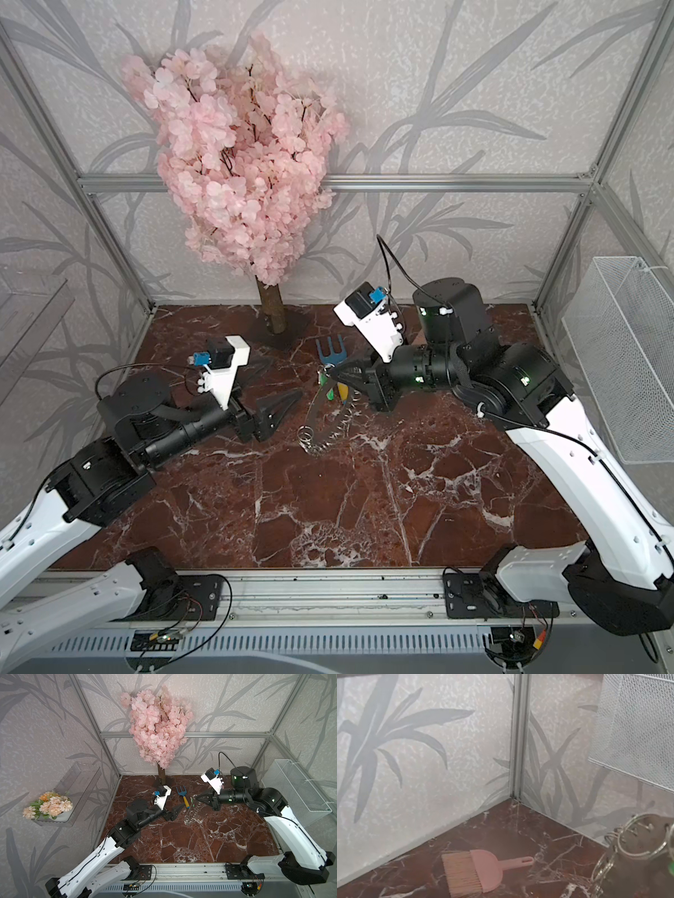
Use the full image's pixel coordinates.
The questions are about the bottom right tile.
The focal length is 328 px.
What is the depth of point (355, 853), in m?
0.683
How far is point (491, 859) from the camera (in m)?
0.722
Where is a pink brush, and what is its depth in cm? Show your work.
Location: (478, 874)
Edge pixels: (445, 877), (534, 859)
Size in pixels = sqrt((534 - 445)^2 + (877 - 859)^2) = 91 px
Real size ≈ 19.7 cm
Depth = focal length * real size / size in pixels = 328 * 19.7 / 91 = 71.0 cm
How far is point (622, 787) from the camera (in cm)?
81.4
